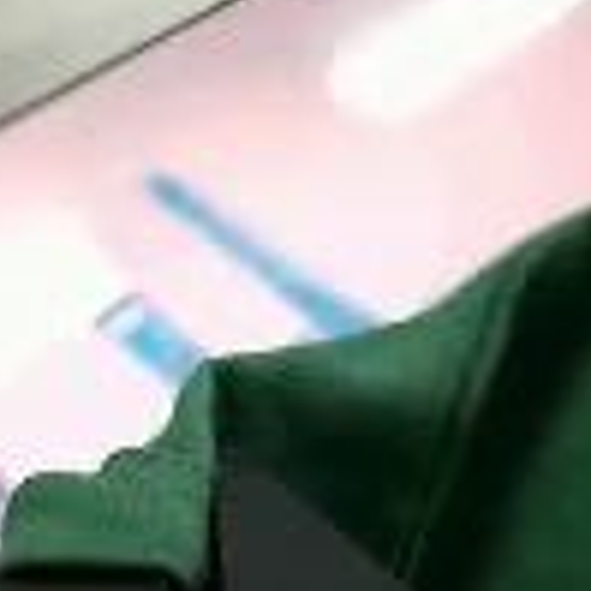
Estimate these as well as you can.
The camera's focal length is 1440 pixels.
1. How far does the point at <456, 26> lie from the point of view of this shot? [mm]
1255 mm
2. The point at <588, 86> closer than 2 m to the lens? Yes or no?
yes
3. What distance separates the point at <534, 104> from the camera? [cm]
117.3 cm
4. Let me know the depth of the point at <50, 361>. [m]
0.984 m
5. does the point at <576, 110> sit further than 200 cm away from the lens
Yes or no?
no
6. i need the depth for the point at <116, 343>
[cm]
99.5 cm
